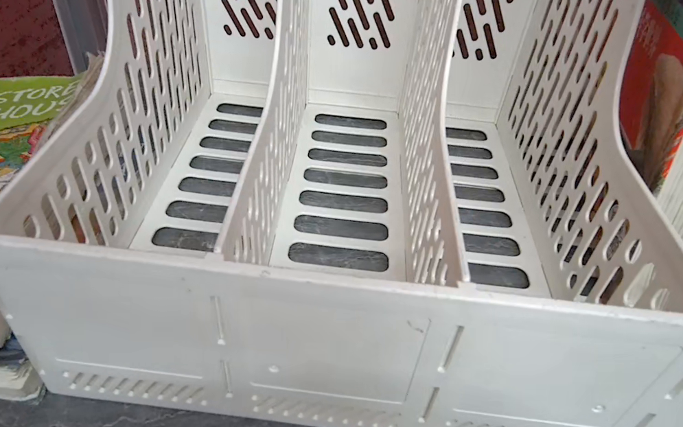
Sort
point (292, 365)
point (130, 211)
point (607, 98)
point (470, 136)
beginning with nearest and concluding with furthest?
point (292, 365), point (607, 98), point (130, 211), point (470, 136)

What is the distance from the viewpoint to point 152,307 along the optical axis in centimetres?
15.6

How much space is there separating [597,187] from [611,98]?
0.039 meters

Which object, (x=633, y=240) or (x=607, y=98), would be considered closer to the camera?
(x=633, y=240)

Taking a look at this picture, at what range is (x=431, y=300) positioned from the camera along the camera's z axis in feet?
0.473

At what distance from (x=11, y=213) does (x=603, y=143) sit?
0.253 metres

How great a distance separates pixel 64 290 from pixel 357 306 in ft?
0.326

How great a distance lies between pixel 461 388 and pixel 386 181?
171 mm

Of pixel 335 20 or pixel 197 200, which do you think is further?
pixel 335 20

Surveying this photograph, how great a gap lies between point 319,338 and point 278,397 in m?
0.044

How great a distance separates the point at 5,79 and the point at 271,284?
11.33 inches

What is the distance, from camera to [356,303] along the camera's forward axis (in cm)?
14.7

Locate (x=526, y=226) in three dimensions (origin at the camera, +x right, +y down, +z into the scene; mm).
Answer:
(117, 8, 300)

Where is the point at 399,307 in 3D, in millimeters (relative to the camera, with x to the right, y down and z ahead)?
(18, 28, 147)

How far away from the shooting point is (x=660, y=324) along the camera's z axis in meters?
0.144

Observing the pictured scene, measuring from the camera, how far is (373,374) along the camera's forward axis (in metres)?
0.171

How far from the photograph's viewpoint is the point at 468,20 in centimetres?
34.1

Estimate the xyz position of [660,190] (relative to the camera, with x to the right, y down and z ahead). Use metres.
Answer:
(0.141, -0.009, 0.211)

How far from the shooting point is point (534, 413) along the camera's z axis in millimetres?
179

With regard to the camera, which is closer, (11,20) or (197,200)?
(197,200)

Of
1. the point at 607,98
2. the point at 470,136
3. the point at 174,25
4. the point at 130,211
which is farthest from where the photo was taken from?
the point at 470,136

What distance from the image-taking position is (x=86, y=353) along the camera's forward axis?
17.6 centimetres

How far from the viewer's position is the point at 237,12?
0.346 metres
